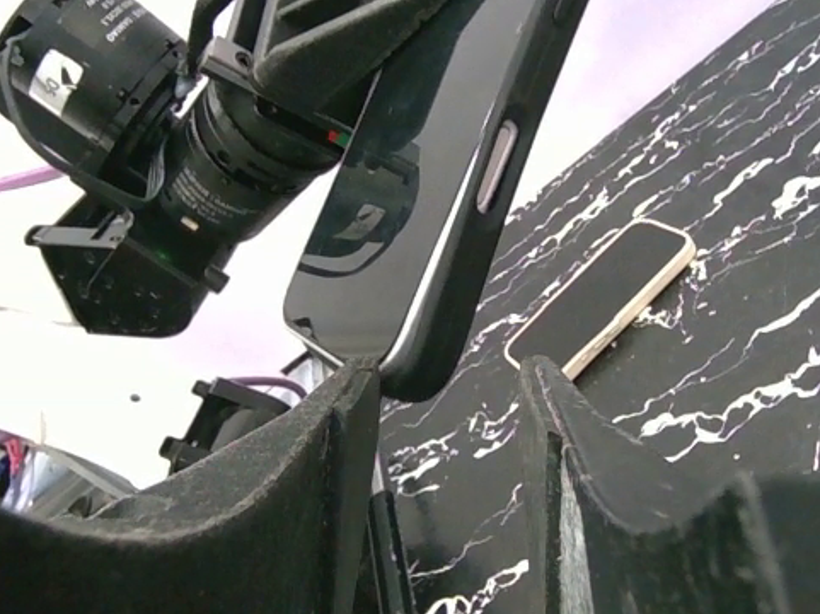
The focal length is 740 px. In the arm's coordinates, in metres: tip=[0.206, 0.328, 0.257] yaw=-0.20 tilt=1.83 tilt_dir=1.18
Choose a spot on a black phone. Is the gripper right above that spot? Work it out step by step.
Black phone: at (384, 292)
Spot straight below the gripper: (444, 371)
Gap right in the picture ≈ -0.006 m
Gap up in the picture ≈ 0.016 m
Picture right, in the arm's axes = (cos(yaw), sin(yaw)) = (cos(-0.20), sin(-0.20)) = (0.980, -0.199)
Picture up, in the arm's axes = (-sin(yaw), cos(yaw)) = (0.199, 0.980)
Move = gap right * picture right + gap up * picture up = -0.006 * (0.980, -0.199) + 0.016 * (0.199, 0.980) = (-0.003, 0.017) m
New position = tip + move = (0.206, 0.328) + (-0.003, 0.017) = (0.203, 0.345) m
Length of the move = sqrt((-0.003)^2 + 0.017^2) = 0.017 m
Lined up (within 0.02 m)? 0.017 < 0.02, so yes
